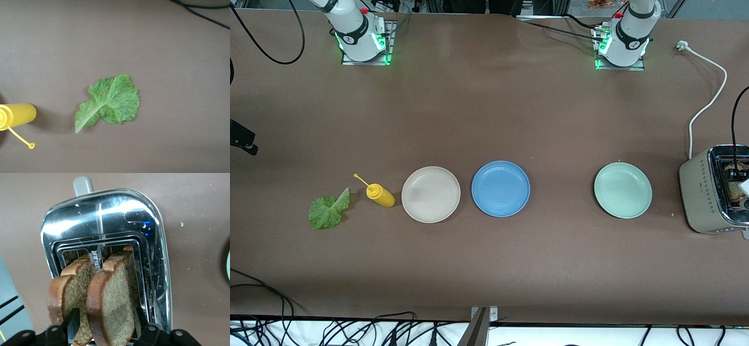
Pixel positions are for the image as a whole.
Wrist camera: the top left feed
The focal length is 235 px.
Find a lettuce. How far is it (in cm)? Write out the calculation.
Position in the image: (108, 103)
Endpoints: (79, 107), (139, 95)
Size in pixels = √((139 − 79)² + (107 − 95)²) = 61 px
True size ≈ 14.4 cm
Distance from the camera = focal length × true size ÷ size in pixels = 235 × 14.4 ÷ 61 = 55.5 cm
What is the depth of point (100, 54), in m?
0.560
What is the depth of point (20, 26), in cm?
55.7
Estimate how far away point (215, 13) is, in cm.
55.8
